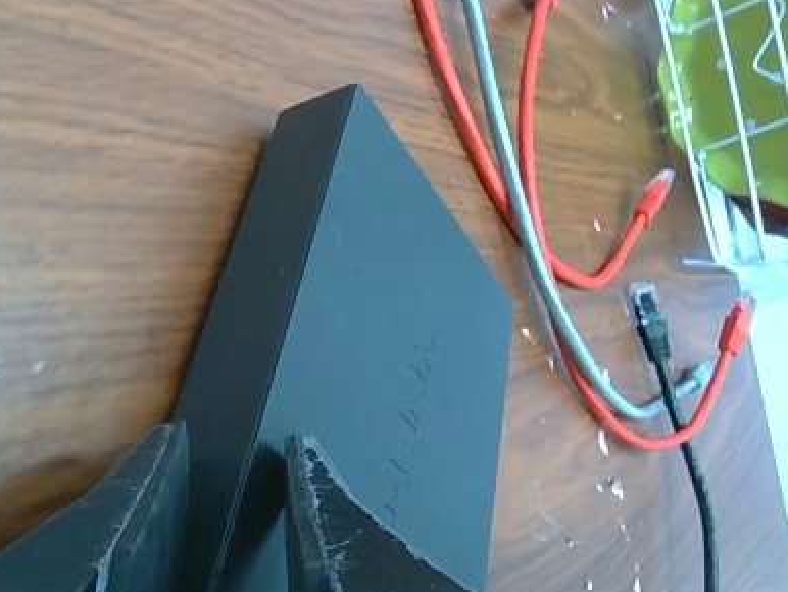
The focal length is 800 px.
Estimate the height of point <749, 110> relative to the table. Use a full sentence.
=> Measured up from the table, point <749, 110> is at 0.060 metres.
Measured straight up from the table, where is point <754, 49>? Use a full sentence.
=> Relative to the table, the height of point <754, 49> is 0.070 metres.
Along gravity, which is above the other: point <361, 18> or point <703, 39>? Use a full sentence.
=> The one that's higher is point <703, 39>.
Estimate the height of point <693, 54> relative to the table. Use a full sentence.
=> Measured up from the table, point <693, 54> is at 0.035 metres.
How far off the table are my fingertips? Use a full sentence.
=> To bring its tips level with the table, the hand must descend 0.026 metres.
